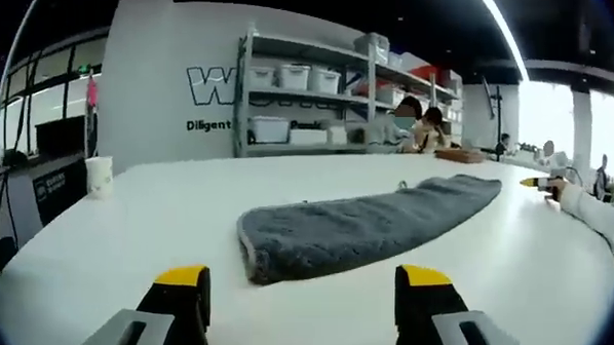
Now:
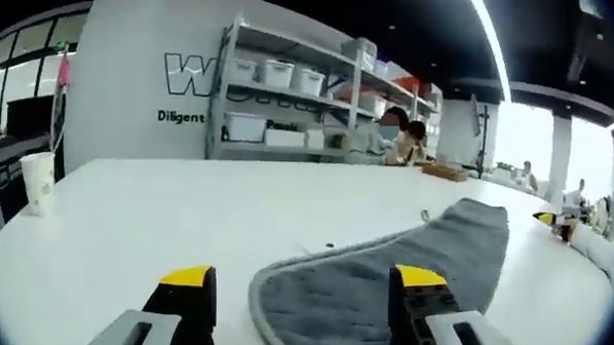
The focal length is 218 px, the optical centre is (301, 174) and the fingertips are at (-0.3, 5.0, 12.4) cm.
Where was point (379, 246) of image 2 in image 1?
[342, 202]
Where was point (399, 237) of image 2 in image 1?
[364, 197]
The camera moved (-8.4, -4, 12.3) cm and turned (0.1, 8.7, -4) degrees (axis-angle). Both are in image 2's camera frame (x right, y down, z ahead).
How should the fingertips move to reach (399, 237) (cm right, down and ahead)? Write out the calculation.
Same point in image 1: (364, 197)
Lens distortion: too large to triangulate
Depth ≈ 28.0 cm
Right of the camera ≈ 14.1 cm
Down from the camera ≈ 9.0 cm
From the fingertips = (right, down, depth) − fingertips = (14.1, 9.0, 28.0) − (-0.3, 5.0, 12.4) = (14.4, 4.0, 15.6) cm
Would closing now pinch that exact spot? no
